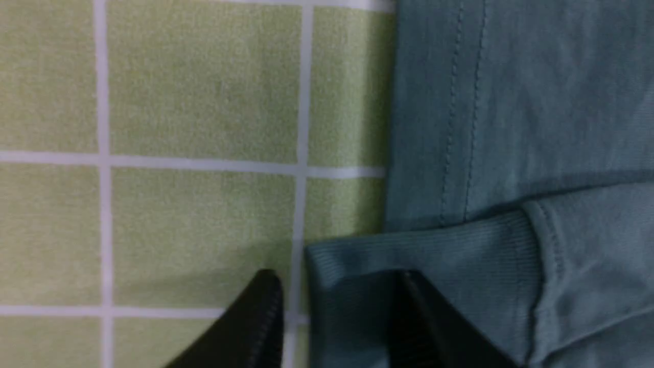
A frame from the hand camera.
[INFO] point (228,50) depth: 4.4 inches
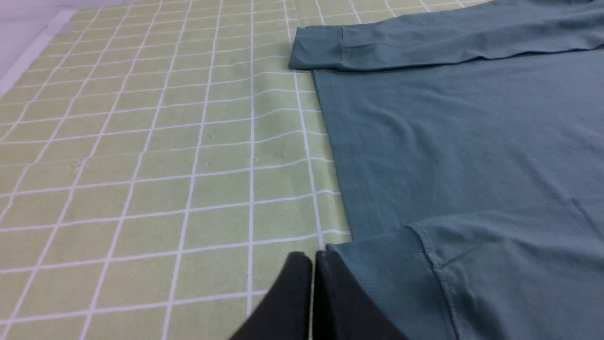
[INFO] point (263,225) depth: 11.8 inches
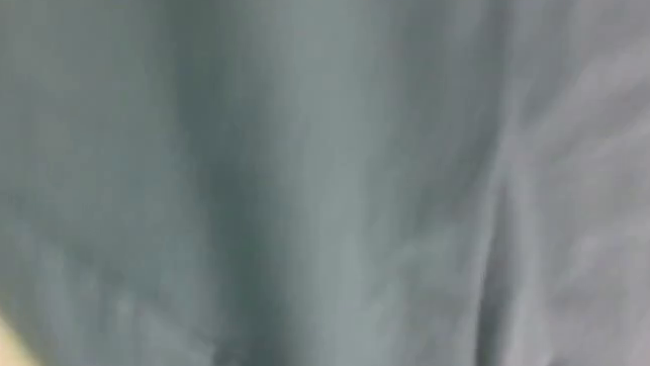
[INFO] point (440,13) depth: 9.3 inches
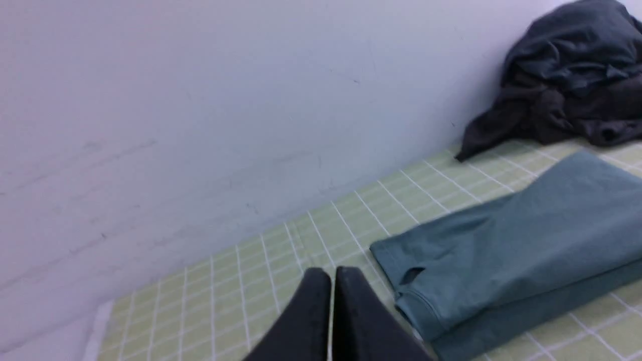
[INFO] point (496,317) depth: 17.7 inches
